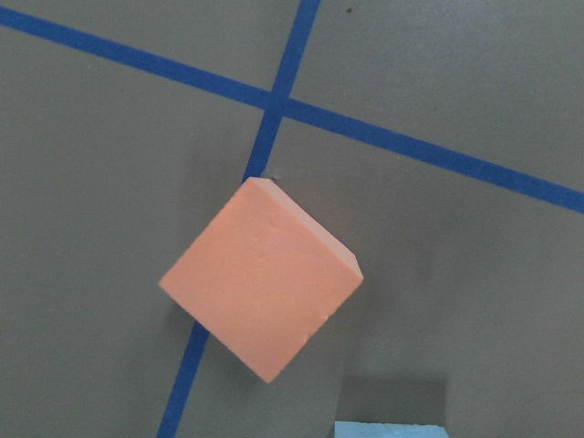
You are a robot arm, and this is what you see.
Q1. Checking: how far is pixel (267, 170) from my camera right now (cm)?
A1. 22.3 cm

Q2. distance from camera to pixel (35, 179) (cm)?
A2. 23.3 cm

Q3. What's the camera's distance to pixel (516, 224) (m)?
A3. 0.215 m

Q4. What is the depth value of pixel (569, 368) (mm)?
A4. 219 mm

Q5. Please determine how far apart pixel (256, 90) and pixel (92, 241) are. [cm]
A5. 12.3 cm

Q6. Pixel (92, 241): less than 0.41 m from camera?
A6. Yes

